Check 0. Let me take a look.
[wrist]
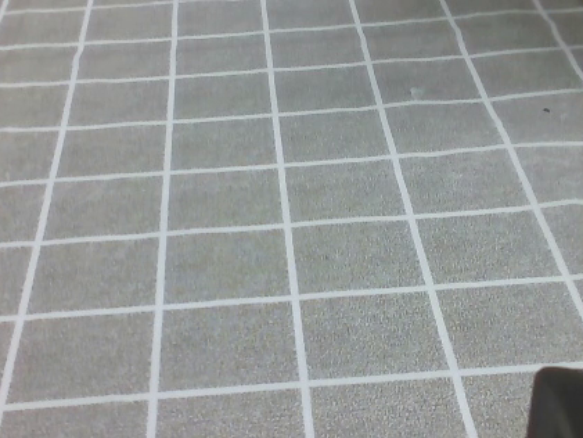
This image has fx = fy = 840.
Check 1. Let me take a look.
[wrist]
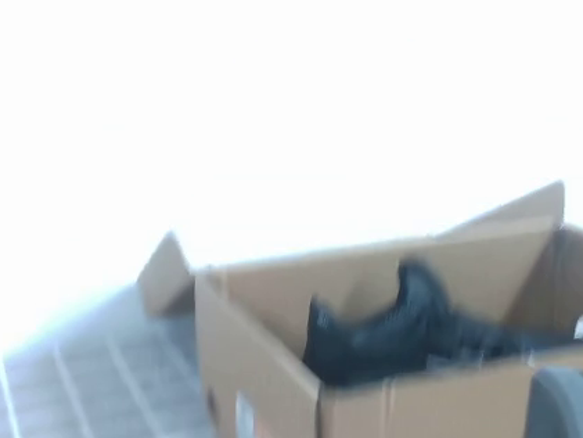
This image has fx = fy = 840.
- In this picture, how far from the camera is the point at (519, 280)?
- 69.6 cm
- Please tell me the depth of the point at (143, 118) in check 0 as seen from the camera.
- 39.2 cm
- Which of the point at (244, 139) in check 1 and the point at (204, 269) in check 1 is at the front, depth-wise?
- the point at (204, 269) in check 1
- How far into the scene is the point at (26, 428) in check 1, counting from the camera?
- 62.9 cm
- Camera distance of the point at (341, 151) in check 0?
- 36.7 cm
